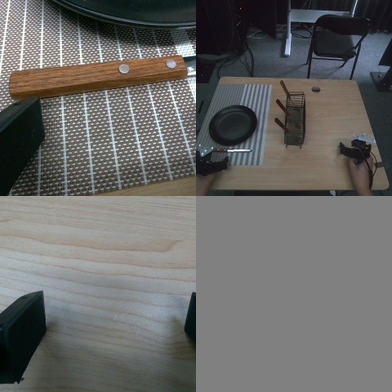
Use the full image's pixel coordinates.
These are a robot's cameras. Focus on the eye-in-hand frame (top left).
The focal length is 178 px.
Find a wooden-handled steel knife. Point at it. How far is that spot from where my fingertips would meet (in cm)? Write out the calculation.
Where the fingertips would meet: pixel (128, 109), depth ≈ 11.4 cm
Wooden-handled steel knife: pixel (99, 76), depth ≈ 9.6 cm
Forward = object depth - fingertip depth = 9.6 - 11.4 = -1.8 cm
Right of the fingertips ≈ -1.7 cm
Down from the fingertips ≈ -1.9 cm
Distance = sqrt(forward^2 + right^2 + down^2) = sqrt((-1.8)^2 + (-1.7)^2 + (-1.9)^2) = 3.1 cm
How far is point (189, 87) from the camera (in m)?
0.107
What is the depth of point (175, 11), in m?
0.109
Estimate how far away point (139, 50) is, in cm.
11.8
